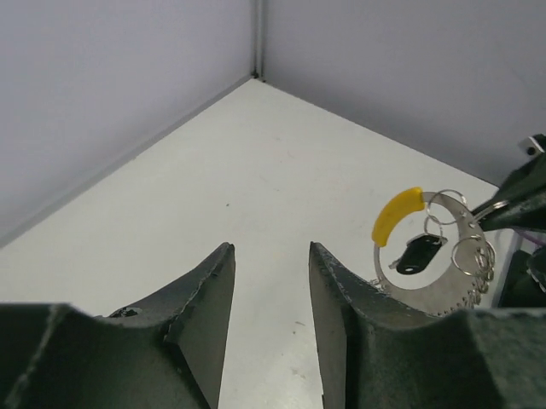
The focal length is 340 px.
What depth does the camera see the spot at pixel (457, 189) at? Looks like 68.2 cm.
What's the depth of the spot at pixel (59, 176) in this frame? 60.9 cm.
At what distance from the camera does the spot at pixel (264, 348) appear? About 47.4 cm from the camera.
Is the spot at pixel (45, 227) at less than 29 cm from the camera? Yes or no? no
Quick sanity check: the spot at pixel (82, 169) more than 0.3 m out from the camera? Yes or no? yes
